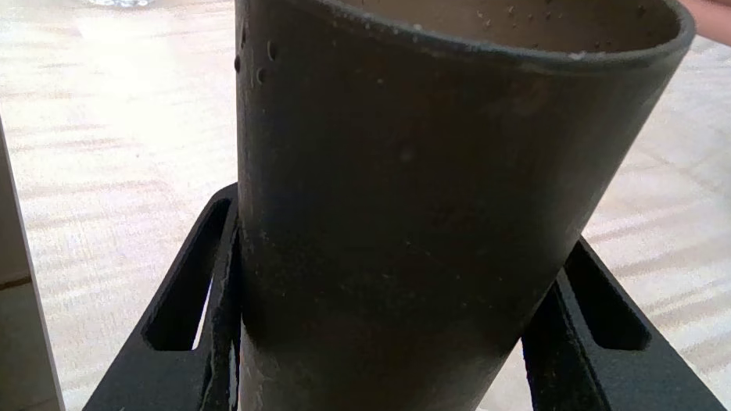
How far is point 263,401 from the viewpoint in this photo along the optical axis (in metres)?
0.102

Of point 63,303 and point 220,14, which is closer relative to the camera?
point 63,303

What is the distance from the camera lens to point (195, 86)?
29.2 centimetres

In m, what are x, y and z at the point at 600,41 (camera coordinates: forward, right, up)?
(0.091, 0.040, 0.028)

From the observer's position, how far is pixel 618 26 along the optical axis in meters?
0.088

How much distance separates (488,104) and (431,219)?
16 mm

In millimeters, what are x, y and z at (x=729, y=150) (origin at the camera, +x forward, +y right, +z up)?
(339, 230, 35)

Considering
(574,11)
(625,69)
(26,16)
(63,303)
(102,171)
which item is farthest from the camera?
(26,16)

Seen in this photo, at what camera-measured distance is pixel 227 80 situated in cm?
30.6

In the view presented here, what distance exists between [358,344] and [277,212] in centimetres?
2.4

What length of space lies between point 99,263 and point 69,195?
4.5cm

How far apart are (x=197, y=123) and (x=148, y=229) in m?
0.086

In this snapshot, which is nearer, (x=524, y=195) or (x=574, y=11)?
(x=524, y=195)

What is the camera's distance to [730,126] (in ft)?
1.226

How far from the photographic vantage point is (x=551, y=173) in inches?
2.37

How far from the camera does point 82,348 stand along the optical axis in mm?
145

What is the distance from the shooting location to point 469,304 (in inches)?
2.85

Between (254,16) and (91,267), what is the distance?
143mm

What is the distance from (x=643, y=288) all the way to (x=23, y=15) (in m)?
0.409

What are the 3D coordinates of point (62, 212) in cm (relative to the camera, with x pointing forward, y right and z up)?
(19.1, -11.9, -0.3)

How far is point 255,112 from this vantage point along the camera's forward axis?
68 mm

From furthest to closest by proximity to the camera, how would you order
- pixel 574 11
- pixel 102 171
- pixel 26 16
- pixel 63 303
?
pixel 26 16
pixel 102 171
pixel 63 303
pixel 574 11

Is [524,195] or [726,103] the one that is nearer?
[524,195]
